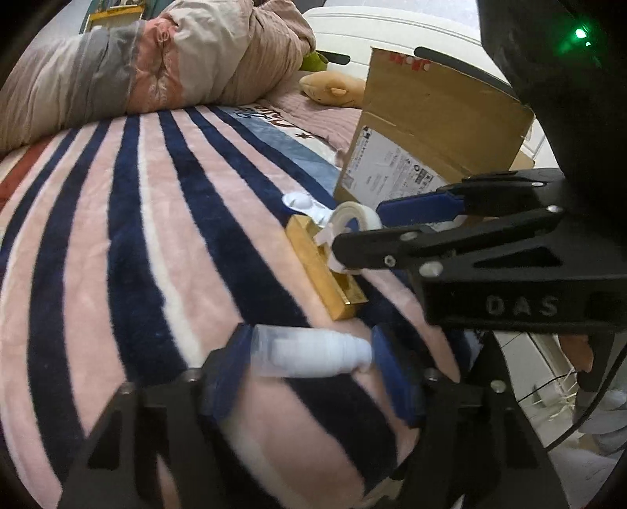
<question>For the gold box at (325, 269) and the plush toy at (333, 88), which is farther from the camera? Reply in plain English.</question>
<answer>It would be the plush toy.</answer>
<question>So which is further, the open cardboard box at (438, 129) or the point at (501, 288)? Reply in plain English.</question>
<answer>That would be the open cardboard box at (438, 129).</answer>
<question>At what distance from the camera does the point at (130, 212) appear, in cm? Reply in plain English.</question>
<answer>Somewhere near 14.8cm.</answer>
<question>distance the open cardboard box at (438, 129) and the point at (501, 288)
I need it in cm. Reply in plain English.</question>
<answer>About 15.1cm.</answer>
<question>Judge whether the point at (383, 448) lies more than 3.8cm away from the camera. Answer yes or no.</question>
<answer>yes</answer>
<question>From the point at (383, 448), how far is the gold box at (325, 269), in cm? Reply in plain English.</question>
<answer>roughly 11.4cm</answer>
